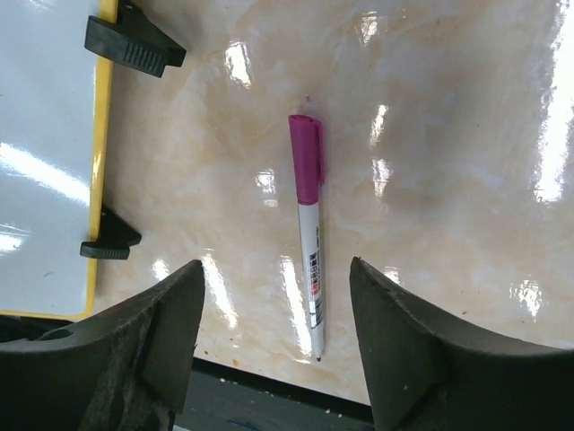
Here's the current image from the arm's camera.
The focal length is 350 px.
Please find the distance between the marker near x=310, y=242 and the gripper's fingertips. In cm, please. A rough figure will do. Distance from the fingertips to the marker near x=310, y=242: 5 centimeters.
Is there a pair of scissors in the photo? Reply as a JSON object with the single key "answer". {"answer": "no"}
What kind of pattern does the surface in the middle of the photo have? Mottled, marble-like pattern
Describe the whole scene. A pen or marker with a purple-magenta cap and a white barrel lies on a shiny beige, marbled surface. At the left is part of a pale panel with a yellow edge and two black pieces attached to it. Two dark gripper fingers reach in from the bottom, and bright reflections dot the surface.
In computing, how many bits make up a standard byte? Eight
